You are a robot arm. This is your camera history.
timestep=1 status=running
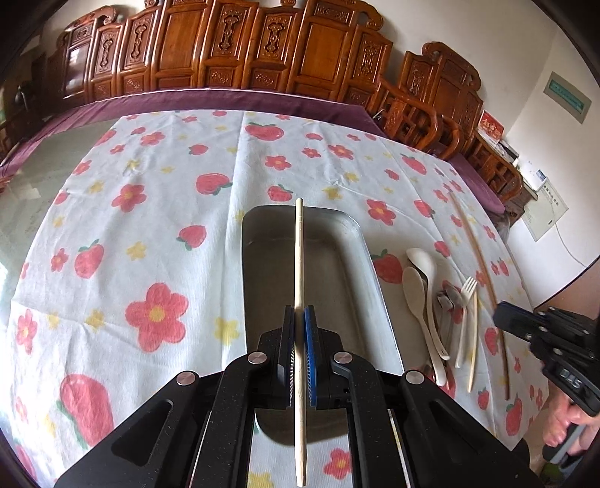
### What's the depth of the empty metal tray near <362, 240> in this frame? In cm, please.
23.2 centimetres.

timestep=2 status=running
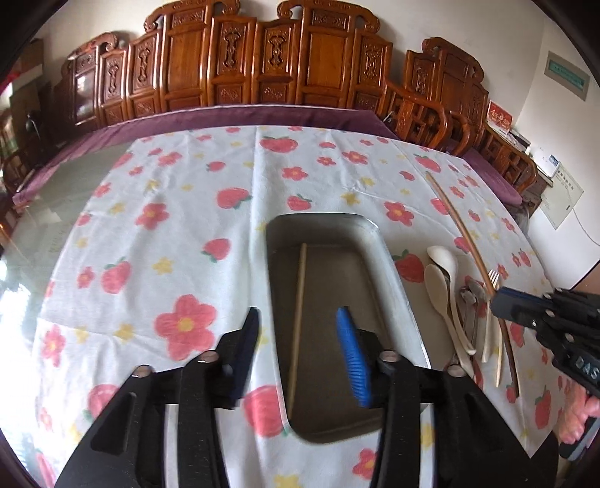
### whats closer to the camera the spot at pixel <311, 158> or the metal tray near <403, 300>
The metal tray near <403, 300>.

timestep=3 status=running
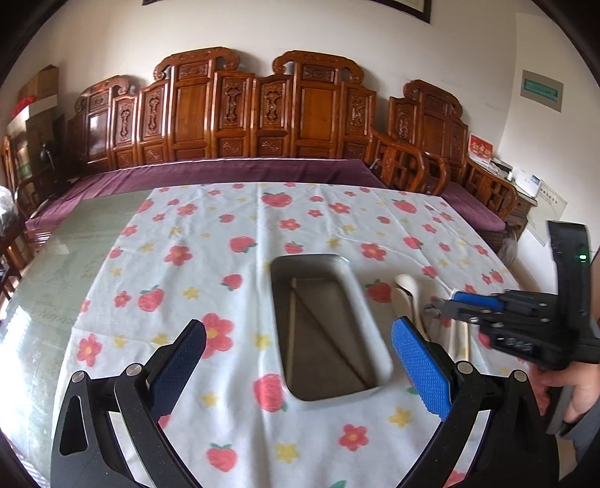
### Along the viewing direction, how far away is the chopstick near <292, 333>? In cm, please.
30.4 centimetres.

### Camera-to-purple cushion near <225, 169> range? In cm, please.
99.8 centimetres.

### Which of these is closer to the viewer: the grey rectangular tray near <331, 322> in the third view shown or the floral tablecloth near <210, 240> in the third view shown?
The grey rectangular tray.

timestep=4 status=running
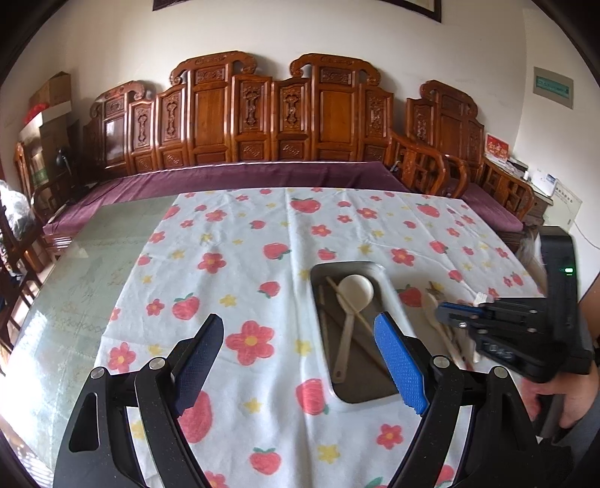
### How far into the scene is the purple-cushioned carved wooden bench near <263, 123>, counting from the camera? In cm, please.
110.7 centimetres.

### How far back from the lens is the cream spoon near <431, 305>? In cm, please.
34.6 centimetres.

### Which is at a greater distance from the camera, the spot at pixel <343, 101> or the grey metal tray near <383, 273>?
The spot at pixel <343, 101>.

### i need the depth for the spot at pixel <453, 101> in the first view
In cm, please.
96.9 centimetres.

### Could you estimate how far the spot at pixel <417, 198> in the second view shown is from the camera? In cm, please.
38.5 centimetres.

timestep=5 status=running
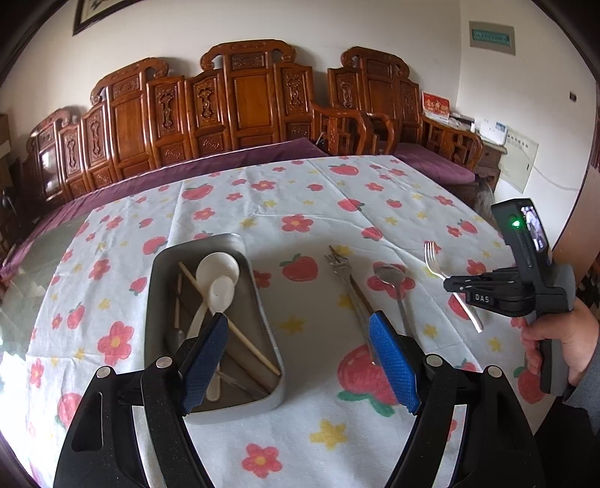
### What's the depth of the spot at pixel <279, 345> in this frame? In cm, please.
23.3 centimetres.

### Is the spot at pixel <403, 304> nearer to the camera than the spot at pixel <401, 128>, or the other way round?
The spot at pixel <403, 304>.

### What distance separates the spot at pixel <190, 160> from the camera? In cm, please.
107.4 centimetres.

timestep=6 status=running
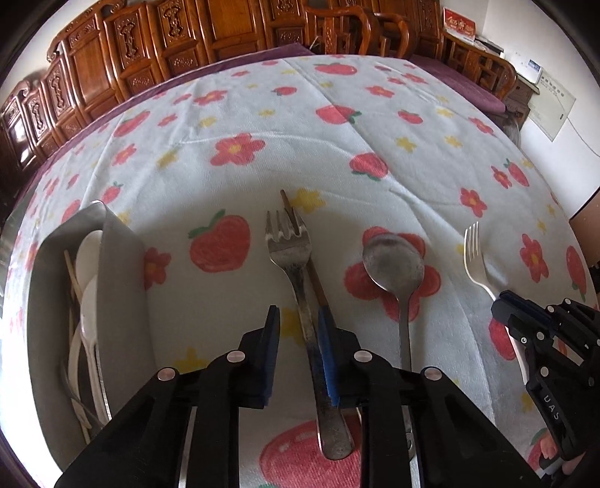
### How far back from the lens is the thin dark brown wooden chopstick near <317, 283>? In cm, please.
14.7 centimetres.

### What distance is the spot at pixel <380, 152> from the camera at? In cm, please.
20.1 centimetres.

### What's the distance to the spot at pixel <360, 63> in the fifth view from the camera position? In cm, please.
101.6 centimetres.

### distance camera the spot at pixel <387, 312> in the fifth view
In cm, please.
26.2 centimetres.

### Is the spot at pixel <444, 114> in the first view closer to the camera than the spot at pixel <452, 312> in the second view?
Nope.

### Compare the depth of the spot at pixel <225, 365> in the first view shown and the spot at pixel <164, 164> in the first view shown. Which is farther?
The spot at pixel <164, 164> in the first view shown.

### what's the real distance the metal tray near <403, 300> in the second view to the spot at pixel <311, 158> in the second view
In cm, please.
33.0 centimetres.

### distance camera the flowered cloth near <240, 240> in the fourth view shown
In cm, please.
47.2 centimetres.

